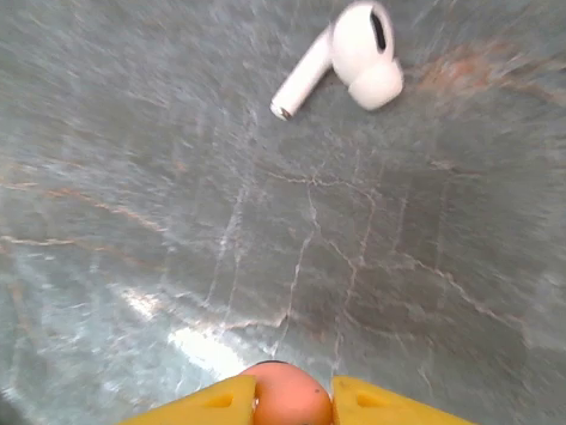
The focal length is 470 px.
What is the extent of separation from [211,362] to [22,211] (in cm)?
7.6

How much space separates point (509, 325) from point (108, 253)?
0.11 meters

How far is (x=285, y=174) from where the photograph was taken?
121mm

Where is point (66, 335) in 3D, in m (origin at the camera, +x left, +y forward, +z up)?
(0.067, 0.145, -0.038)

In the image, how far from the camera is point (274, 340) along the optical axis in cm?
12.4

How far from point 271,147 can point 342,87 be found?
2.4 centimetres

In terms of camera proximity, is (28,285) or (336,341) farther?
(28,285)

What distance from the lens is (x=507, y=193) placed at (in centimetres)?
10.6

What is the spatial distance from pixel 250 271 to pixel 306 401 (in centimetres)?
4.8

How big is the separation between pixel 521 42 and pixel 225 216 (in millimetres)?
83

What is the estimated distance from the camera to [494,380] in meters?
0.11

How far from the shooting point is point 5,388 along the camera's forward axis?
15.3 centimetres

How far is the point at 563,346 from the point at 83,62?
0.15 m

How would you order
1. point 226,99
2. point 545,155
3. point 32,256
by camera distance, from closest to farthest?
1. point 545,155
2. point 226,99
3. point 32,256

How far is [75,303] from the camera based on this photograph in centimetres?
14.3

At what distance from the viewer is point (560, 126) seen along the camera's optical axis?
4.01 inches

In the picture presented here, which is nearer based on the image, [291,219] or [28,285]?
[291,219]

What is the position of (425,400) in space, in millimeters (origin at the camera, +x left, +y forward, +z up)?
(-35, 113, -46)

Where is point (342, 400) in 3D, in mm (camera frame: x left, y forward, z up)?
(-10, 78, -32)

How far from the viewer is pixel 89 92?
0.451 ft

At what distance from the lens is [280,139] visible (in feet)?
0.40

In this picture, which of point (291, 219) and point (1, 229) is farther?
point (1, 229)

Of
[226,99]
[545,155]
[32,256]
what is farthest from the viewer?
[32,256]
